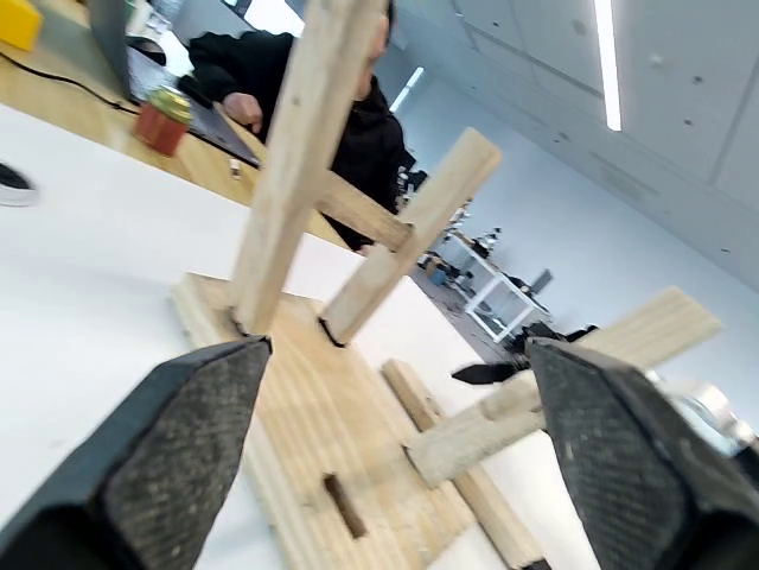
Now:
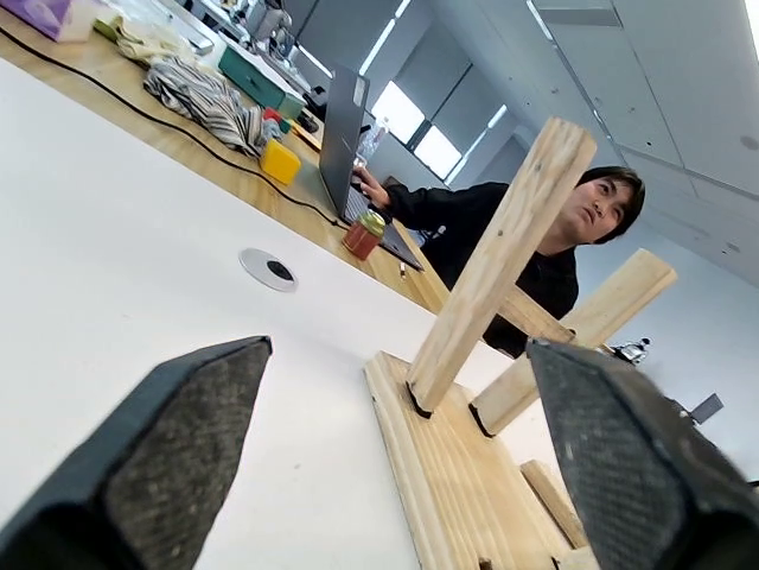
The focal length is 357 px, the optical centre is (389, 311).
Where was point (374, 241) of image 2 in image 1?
[179, 129]
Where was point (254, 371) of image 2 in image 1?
on the gripper
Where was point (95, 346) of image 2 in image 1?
out of view
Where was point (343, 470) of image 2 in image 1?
hidden
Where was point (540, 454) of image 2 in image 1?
[399, 346]
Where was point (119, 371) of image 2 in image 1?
out of view
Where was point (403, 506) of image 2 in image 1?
hidden
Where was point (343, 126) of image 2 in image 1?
out of view
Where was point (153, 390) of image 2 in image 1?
on the gripper
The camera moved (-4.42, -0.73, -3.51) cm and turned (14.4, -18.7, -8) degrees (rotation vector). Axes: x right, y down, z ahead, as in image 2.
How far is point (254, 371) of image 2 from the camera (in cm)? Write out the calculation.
Same point in image 1: it moves with the camera, so can't triangulate
Depth ≈ 8.8 cm
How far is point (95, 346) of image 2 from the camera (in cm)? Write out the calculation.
Same point in image 1: out of view, so can't triangulate
Depth ≈ 17.6 cm
